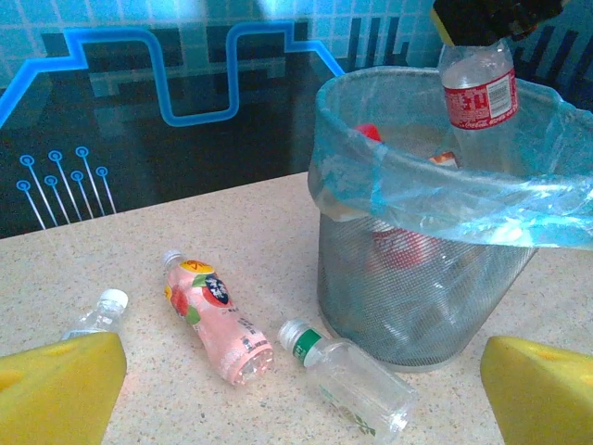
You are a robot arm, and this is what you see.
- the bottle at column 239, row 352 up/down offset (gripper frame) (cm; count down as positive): 22.1
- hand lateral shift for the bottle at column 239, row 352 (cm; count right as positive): -6.5
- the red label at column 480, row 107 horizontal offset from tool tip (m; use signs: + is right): 0.151
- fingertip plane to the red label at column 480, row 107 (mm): 252
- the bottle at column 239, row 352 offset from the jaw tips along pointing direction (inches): 8.1
